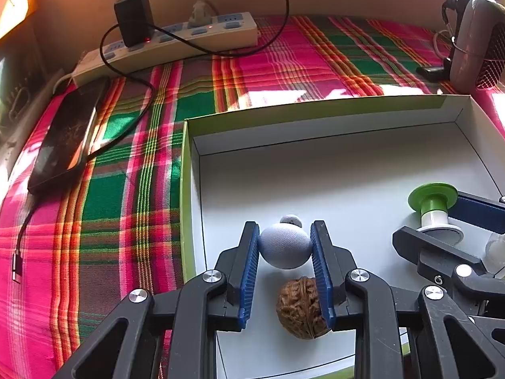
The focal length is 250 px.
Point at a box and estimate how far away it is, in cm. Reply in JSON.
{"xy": [364, 134], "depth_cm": 18.2}
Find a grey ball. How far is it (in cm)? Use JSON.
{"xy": [285, 246], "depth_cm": 10.6}
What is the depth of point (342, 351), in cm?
9.5
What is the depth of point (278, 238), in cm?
10.6
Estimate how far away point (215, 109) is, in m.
0.20
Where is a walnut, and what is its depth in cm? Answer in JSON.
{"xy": [302, 306], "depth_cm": 9.1}
